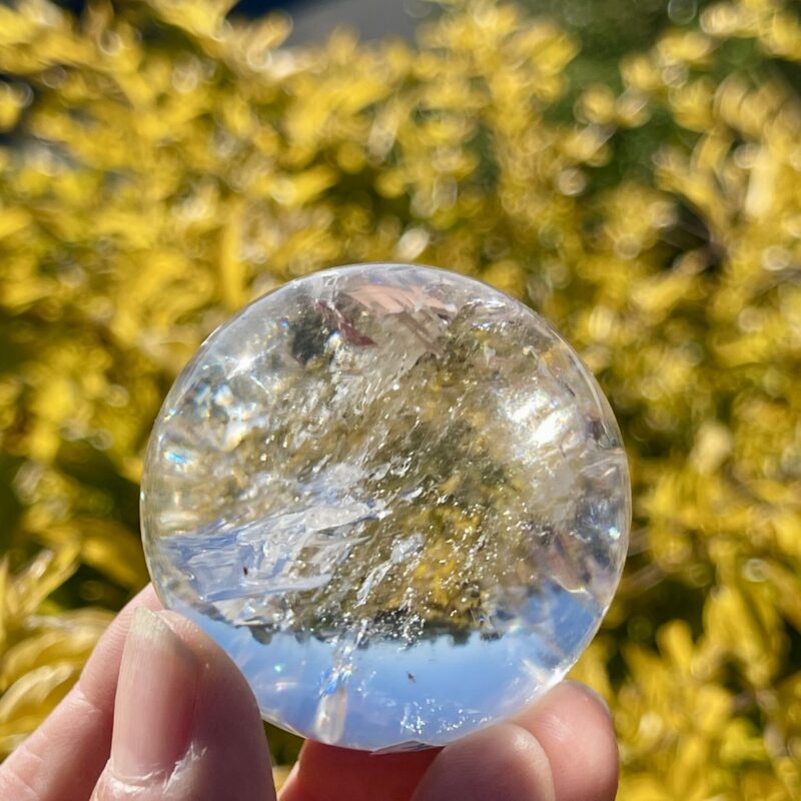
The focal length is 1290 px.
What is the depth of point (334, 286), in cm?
12.7
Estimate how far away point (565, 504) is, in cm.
12.2
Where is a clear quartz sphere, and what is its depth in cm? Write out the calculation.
Pixel: (386, 505)
Edges: (206, 340), (571, 665)
Span in pixels = sqrt((571 - 206)^2 + (665 - 340)^2) = 489 px
Actual span ≈ 4.6 cm
Distance = focal length * actual span / span in pixels = 1290 * 4.6 / 489 = 12.1 cm
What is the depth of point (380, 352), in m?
0.124
